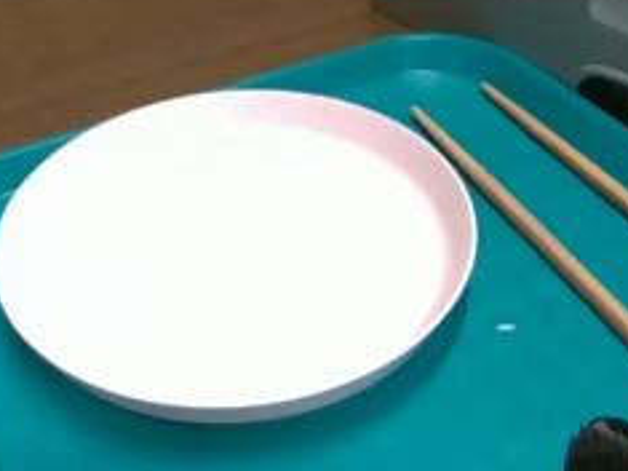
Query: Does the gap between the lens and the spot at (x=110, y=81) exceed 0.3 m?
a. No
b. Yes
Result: b
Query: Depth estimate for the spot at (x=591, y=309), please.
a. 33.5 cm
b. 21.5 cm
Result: a
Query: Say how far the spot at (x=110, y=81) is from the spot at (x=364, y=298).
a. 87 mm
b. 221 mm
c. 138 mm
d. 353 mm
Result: b
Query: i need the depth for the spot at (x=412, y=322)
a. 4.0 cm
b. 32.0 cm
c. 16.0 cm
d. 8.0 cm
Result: b
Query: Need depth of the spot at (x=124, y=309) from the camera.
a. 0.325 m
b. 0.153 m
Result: a
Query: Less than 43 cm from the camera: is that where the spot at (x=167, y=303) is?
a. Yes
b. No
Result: a
